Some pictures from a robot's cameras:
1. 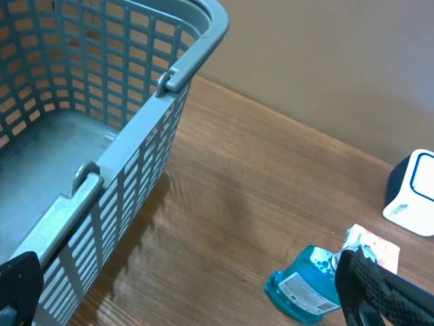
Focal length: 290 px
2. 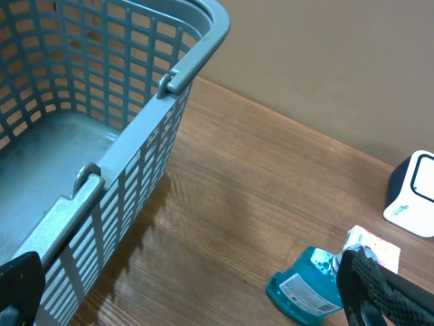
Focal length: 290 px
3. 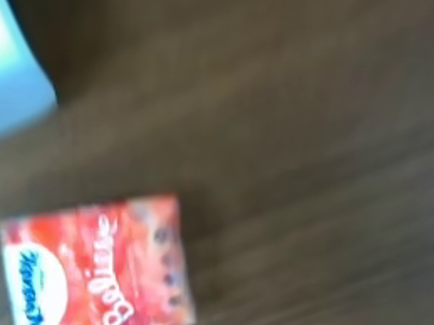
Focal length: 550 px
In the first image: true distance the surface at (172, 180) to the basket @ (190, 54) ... 292 mm
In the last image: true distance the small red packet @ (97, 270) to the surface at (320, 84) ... 127 mm
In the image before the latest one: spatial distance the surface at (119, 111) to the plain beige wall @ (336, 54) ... 409 mm
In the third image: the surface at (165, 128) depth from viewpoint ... 247 mm
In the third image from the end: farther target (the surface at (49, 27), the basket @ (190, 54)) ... the surface at (49, 27)
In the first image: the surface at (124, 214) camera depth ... 316 mm
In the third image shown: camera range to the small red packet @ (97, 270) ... 206 mm
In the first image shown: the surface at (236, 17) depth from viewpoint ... 590 mm
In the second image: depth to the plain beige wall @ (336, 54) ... 563 mm
